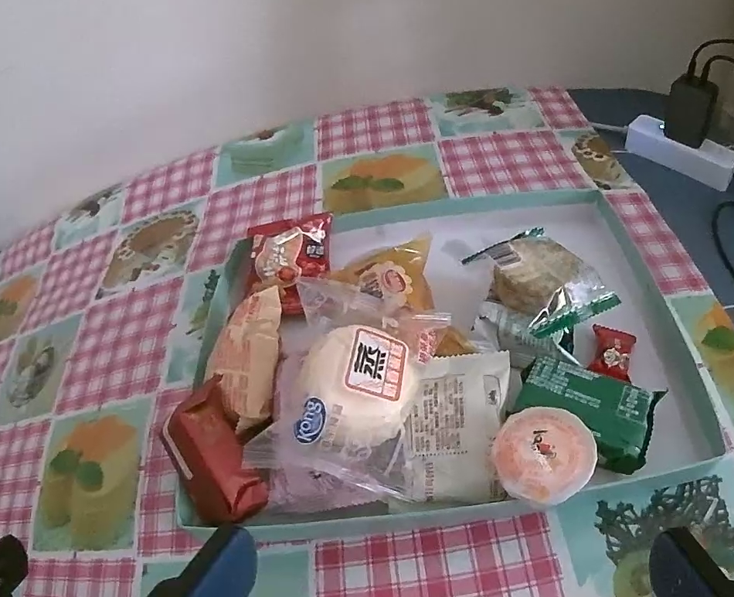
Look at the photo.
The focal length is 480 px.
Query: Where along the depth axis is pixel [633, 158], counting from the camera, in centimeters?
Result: The depth is 41.5cm.
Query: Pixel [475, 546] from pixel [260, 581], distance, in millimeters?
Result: Around 116mm, point to point.
